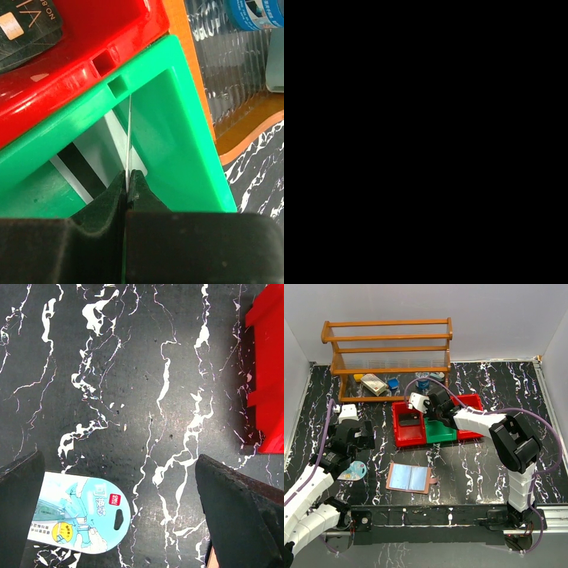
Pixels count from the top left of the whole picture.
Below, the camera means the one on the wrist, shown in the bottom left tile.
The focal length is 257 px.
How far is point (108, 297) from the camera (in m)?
0.29
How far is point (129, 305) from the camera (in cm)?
29.0
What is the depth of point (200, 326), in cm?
28.6
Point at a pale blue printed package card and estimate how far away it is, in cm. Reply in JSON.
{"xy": [80, 512], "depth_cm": 27.4}
